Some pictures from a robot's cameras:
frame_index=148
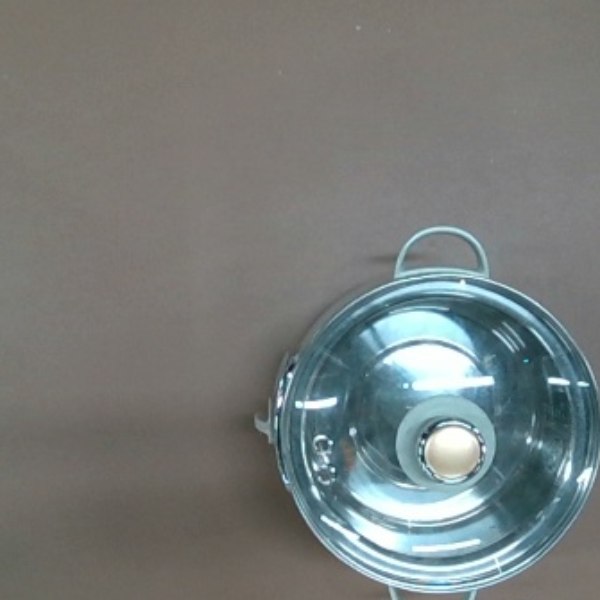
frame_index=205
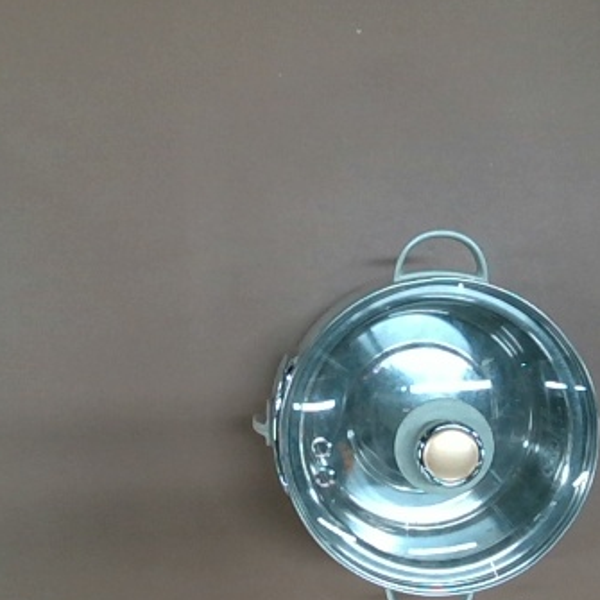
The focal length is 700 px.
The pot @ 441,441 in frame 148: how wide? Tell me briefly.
The span of the pot @ 441,441 in frame 148 from edge to edge is 241 millimetres.

